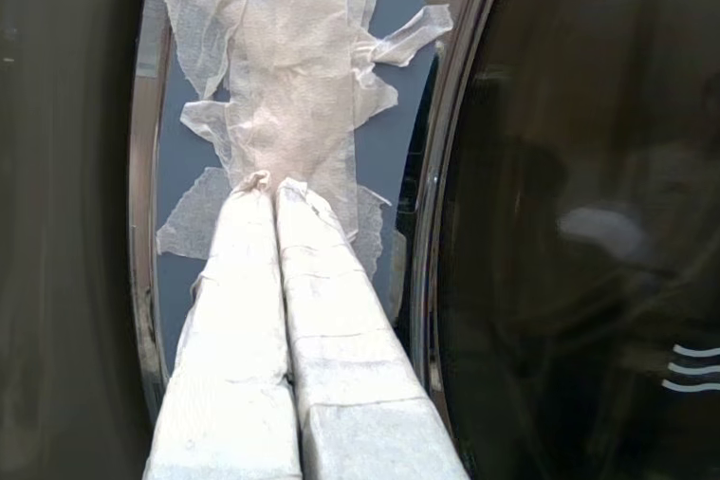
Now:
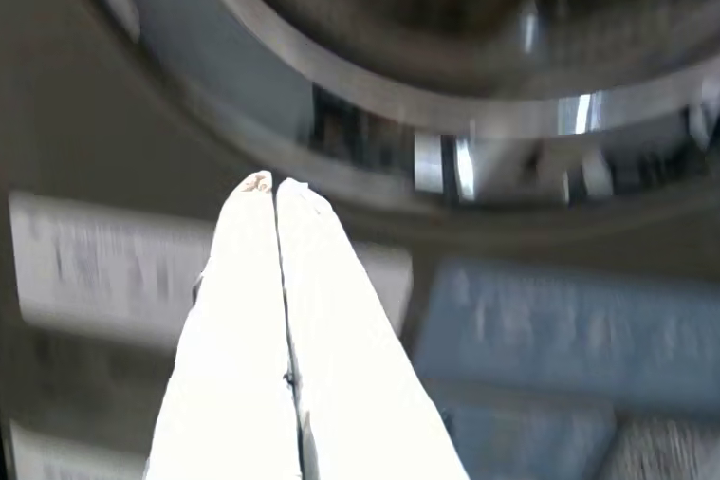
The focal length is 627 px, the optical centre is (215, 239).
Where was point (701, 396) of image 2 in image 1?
out of view
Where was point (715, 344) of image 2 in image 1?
out of view
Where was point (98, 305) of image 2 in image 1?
out of view
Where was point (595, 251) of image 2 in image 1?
out of view
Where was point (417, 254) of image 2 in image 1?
out of view
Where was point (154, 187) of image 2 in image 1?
out of view
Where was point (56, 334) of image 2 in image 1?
out of view
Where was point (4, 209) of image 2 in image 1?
out of view
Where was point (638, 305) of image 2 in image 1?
out of view
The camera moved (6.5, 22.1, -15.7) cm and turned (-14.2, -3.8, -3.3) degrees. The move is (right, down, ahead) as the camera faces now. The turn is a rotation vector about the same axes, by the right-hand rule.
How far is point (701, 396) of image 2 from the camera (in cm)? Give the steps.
In image 1: out of view, so can't triangulate
Depth ≈ 44.0 cm
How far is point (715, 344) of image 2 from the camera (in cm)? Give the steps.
In image 1: out of view, so can't triangulate
Depth ≈ 41.7 cm
